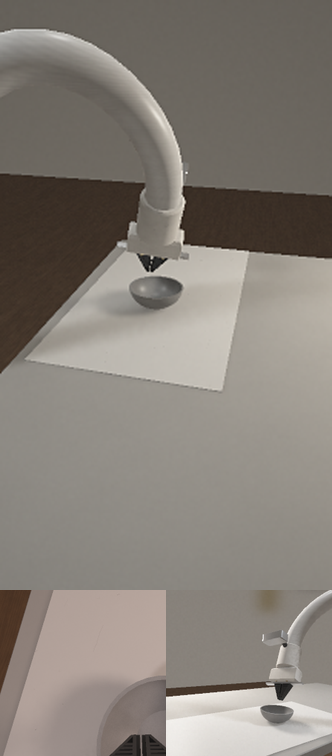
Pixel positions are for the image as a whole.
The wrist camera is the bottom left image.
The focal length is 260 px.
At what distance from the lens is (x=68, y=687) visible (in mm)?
238

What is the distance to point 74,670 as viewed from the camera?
23.9cm

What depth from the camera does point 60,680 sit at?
242 millimetres

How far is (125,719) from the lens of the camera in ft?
0.662

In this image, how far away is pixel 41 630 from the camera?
259 mm
